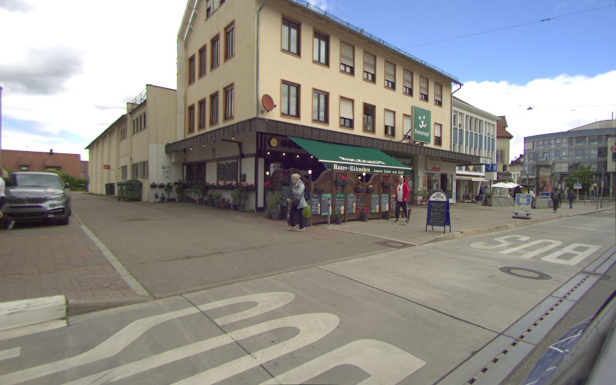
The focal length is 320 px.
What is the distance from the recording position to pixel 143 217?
12361 mm

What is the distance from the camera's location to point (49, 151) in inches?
2739

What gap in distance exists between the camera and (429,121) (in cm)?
1987

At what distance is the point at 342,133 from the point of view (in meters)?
14.7

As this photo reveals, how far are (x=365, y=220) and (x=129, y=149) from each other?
20322mm

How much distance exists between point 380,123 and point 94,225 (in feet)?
52.3

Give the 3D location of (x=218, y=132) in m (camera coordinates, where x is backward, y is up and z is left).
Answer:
(-14.29, 2.41, 3.83)

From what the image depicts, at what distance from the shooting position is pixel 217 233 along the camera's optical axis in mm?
8764

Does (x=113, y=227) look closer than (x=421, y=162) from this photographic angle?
Yes

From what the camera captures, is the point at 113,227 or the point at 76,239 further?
the point at 113,227

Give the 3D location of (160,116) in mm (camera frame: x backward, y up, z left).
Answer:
(-20399, 4479, 9206)

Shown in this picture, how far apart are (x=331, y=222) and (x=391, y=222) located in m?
2.25

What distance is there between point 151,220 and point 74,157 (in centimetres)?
7712

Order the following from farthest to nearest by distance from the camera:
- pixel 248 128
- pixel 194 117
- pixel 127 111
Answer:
pixel 127 111 → pixel 194 117 → pixel 248 128

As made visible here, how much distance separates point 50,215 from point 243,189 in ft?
23.1

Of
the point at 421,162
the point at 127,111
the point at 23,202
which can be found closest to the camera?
the point at 23,202

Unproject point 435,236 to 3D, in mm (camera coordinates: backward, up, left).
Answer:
(-8728, -1267, -3599)

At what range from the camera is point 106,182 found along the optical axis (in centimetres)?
3207

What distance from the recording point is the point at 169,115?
2077 cm

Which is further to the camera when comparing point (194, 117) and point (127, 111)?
point (127, 111)

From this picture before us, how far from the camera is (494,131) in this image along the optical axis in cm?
3842

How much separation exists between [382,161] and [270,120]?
531 centimetres

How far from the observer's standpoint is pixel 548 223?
46.4 ft
